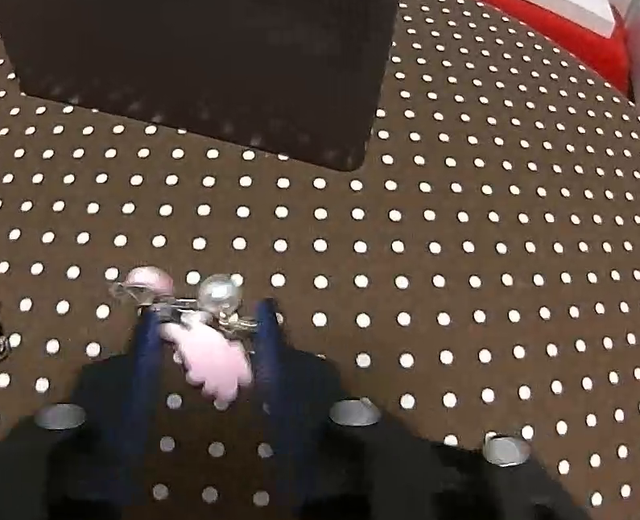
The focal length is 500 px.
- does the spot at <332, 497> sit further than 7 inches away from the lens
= no
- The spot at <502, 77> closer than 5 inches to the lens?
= no
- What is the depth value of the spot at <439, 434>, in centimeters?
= 12.4
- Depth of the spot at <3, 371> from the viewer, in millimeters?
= 113
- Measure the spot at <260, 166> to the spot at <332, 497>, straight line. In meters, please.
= 0.118
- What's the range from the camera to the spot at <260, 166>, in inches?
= 6.4
